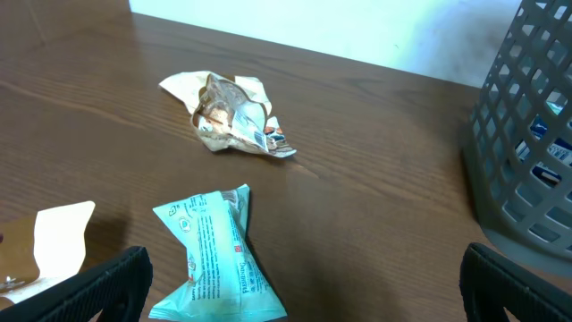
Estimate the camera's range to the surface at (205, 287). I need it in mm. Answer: That's 189mm.
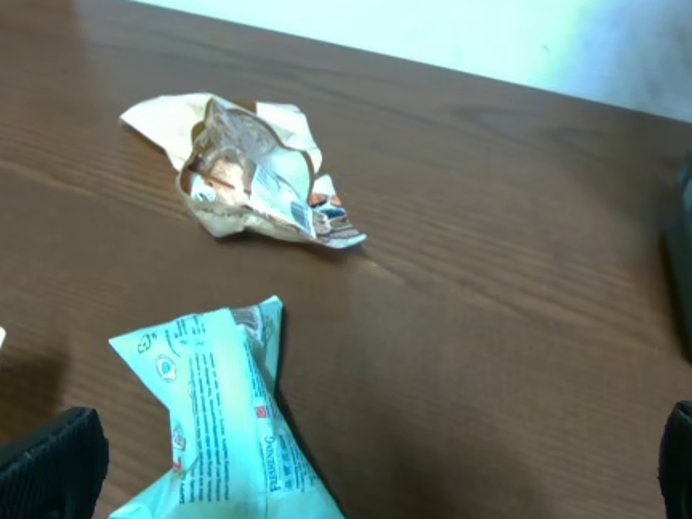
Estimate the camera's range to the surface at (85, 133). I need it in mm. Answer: That's 417mm.
